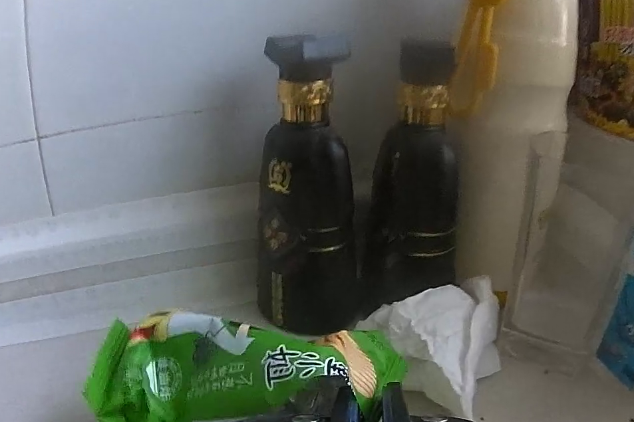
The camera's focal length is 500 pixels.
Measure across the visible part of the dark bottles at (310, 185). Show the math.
True span ≈ 4.7 cm
Endpoints: (259, 185), (352, 185)
Span in pixels = 352 - 259 = 93 px
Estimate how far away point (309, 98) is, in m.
0.214
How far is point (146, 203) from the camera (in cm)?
26.1
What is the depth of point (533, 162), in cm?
23.6
